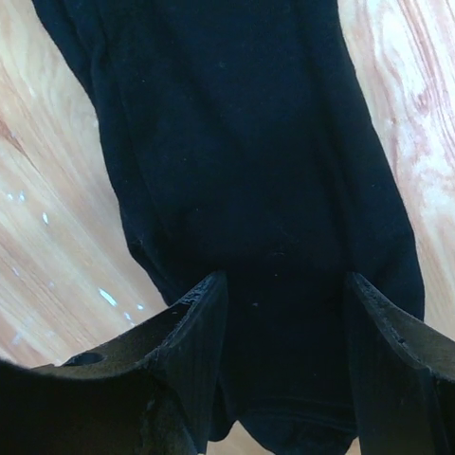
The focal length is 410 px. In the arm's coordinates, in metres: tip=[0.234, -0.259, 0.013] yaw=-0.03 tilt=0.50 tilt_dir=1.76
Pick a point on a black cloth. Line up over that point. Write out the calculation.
Black cloth: at (255, 185)
Spot straight below the gripper: (285, 279)
Gap right in the image ≈ -0.010 m
Gap up in the image ≈ 0.035 m
Image right, in the arm's axes = (cos(yaw), sin(yaw)) = (cos(-0.03), sin(-0.03)) = (1.000, -0.030)
Image up, in the arm's axes = (-sin(yaw), cos(yaw)) = (0.030, 1.000)
Move = gap right × image right + gap up × image up = -0.010 × (1.000, -0.030) + 0.035 × (0.030, 1.000) = (-0.009, 0.035) m
Target = tip + move = (0.234, -0.259) + (-0.009, 0.035) = (0.225, -0.224) m
Distance to move = √((-0.009)² + 0.035²) = 0.036 m
Lined up before the move (within 0.02 m)? 0.036 ≥ 0.02, so no
